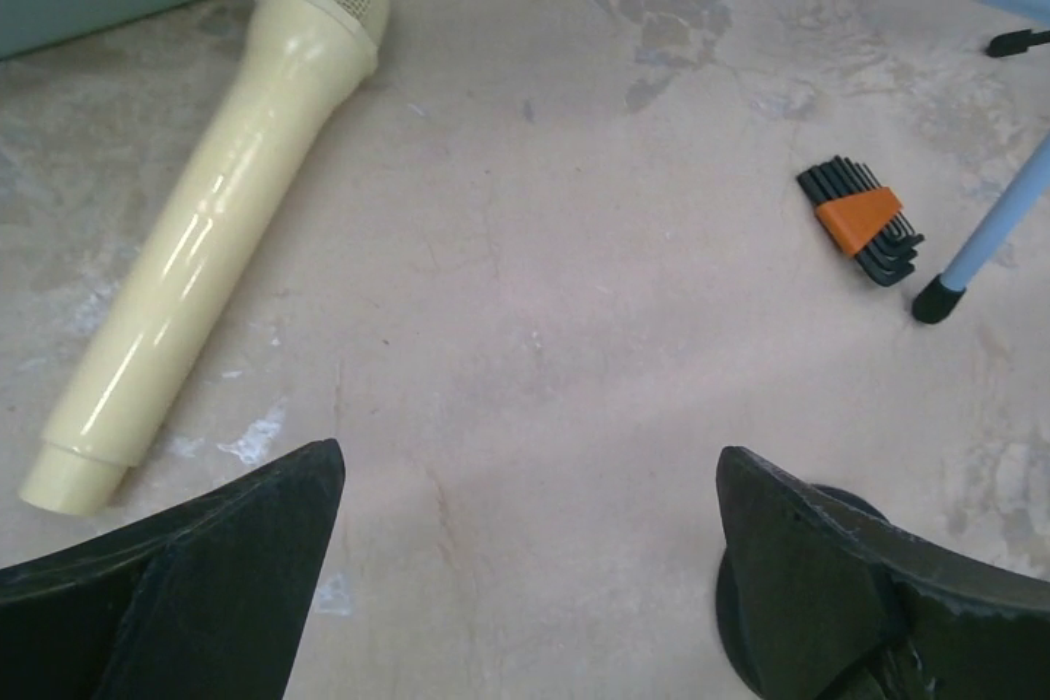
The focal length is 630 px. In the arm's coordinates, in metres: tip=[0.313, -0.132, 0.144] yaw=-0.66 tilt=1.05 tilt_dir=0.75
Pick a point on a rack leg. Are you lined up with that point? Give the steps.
Rack leg: at (1028, 175)
Where the gripper would land if lowered straight down: (456, 463)
Gap right in the image ≈ 0.244 m
Gap up in the image ≈ 0.130 m
Image right, in the arm's axes = (cos(yaw), sin(yaw)) = (cos(-0.66), sin(-0.66)) = (0.790, -0.613)
Image up, in the arm's axes = (-sin(yaw), cos(yaw)) = (0.613, 0.790)
Move = gap right × image right + gap up × image up = 0.244 × (0.790, -0.613) + 0.130 × (0.613, 0.790) = (0.272, -0.047) m
New position = tip + move = (0.313, -0.132) + (0.272, -0.047) = (0.585, -0.179) m
Length of the move = √(0.272² + (-0.047)²) = 0.276 m
Lined up (within 0.02 m)? 0.276 ≥ 0.02, so no
